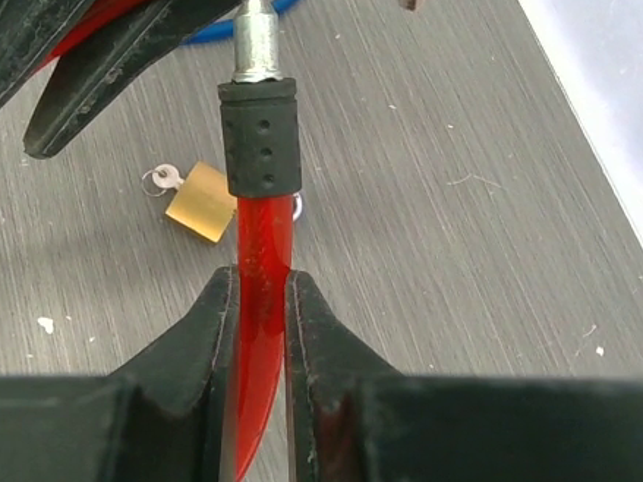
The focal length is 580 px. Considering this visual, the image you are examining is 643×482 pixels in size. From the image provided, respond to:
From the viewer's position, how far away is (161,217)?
0.38 m

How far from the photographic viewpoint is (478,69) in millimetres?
551

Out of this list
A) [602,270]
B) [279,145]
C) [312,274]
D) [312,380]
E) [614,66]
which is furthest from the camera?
[614,66]

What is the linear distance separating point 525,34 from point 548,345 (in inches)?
12.69

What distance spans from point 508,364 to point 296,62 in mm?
288

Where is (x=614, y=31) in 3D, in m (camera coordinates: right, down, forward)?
(0.277, -0.199, 0.557)

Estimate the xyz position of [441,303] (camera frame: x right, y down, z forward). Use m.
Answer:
(0.089, 0.047, 0.443)

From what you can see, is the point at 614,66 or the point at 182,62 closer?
the point at 182,62

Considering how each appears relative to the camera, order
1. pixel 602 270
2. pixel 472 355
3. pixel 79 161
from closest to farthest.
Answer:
1. pixel 79 161
2. pixel 472 355
3. pixel 602 270

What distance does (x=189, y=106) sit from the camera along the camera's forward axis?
0.41m

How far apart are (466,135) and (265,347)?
42.1 cm

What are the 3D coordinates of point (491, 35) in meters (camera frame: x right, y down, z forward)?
(0.168, -0.204, 0.577)

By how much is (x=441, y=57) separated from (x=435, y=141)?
9.5cm

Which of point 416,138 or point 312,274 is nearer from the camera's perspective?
point 312,274

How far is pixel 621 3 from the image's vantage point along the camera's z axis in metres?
0.55

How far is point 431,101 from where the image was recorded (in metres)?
0.51

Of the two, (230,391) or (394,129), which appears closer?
(230,391)

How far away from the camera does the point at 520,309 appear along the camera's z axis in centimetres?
47.1

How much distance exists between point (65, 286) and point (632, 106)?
52.2 cm

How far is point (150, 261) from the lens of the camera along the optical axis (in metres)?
0.36

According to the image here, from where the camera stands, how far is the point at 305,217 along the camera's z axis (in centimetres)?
42.1

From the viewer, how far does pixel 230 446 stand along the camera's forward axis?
0.10m

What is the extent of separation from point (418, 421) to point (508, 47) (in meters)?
0.61
